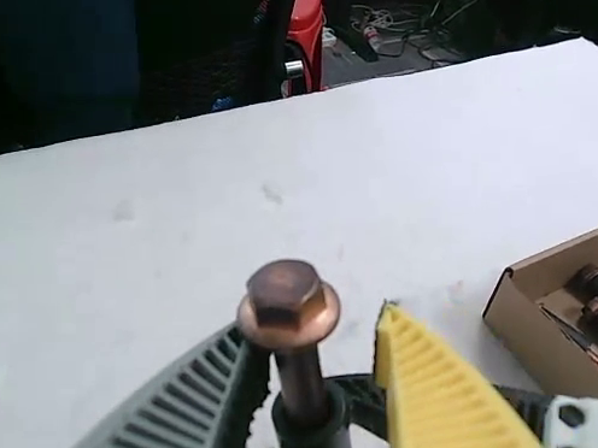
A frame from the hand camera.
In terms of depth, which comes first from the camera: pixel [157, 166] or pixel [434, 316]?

Pixel [434, 316].

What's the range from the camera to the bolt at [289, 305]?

10.7 cm.

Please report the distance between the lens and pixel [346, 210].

39.7 cm.

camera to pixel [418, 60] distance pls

199.9 cm.

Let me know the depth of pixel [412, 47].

207.7 cm.

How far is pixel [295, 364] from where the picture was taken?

11.8 cm.

